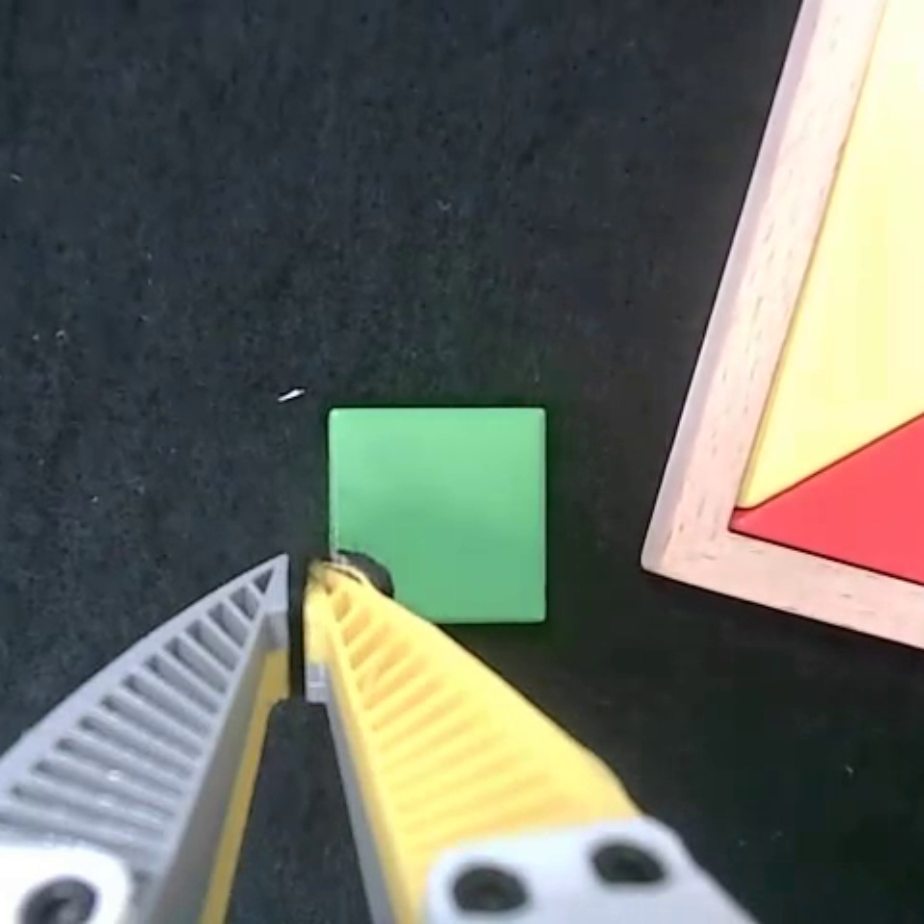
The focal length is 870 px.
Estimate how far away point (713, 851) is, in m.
0.151
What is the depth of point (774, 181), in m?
0.147
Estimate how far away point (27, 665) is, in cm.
15.1
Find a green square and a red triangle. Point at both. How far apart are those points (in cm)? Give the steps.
Green square: at (434, 486), depth ≈ 14.1 cm
Red triangle: at (892, 509), depth ≈ 14.6 cm
Difference across the image ≈ 7.7 cm
Depth difference = 14.6 - 14.1 = 0.5 cm
Total distance = √(difference across the image² + depth difference²) = √(7.7² + 0.5²) = 7.7 cm
